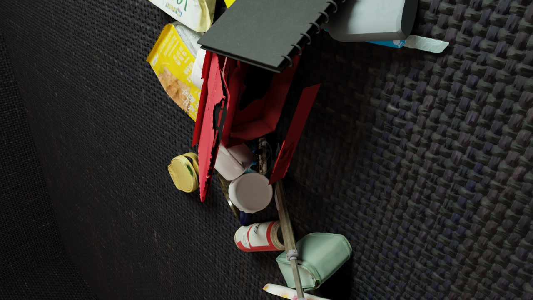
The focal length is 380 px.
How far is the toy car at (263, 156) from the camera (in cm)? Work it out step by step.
Edges: (263, 136), (263, 175)
Physical size ≈ 7.9 cm
Size in pixels = 175 − 136 = 39 px
Depth = focal length × physical size ÷ size in pixels = 380 × 7.9 ÷ 39 = 77.0 cm
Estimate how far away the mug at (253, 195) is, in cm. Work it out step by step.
Edges: (231, 180), (249, 223)
Physical size ≈ 9.7 cm
Size in pixels = √((249 − 231)² + (223 − 180)²) = 47 px
Depth = focal length × physical size ÷ size in pixels = 380 × 9.7 ÷ 47 = 78.4 cm
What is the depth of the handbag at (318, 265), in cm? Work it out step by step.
Edges: (285, 281), (345, 236)
Physical size ≈ 14.7 cm
Size in pixels = √((345 − 285)² + (281 − 236)²) = 75 px
Depth = focal length × physical size ÷ size in pixels = 380 × 14.7 ÷ 75 = 74.5 cm
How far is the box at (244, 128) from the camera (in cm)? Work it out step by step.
Edges: (207, 51), (207, 196)
Physical size ≈ 24.1 cm
Size in pixels = 196 − 51 = 145 px
Depth = focal length × physical size ÷ size in pixels = 380 × 24.1 ÷ 145 = 63.2 cm
